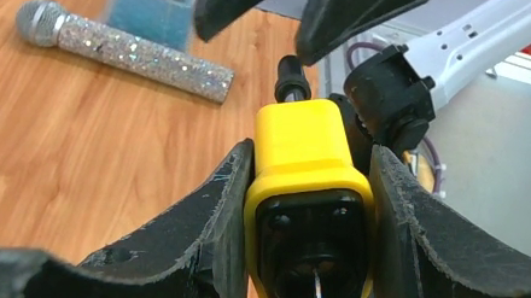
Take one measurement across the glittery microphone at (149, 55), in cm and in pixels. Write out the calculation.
Physical span ≈ 22.7 cm
Edge pixels: (18, 14), (231, 81)
Apparent span = √((231 - 18)² + (81 - 14)²) = 223 px
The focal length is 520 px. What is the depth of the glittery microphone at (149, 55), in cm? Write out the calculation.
Distance = focal length · physical span / apparent span = 520 · 22.7 / 223 = 52.9 cm
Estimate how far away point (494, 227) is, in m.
0.61
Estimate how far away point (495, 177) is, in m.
0.67
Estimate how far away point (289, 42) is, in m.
0.72
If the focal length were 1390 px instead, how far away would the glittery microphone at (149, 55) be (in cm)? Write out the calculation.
Distance = focal length · physical span / apparent span = 1390 · 22.7 / 223 = 141.5 cm
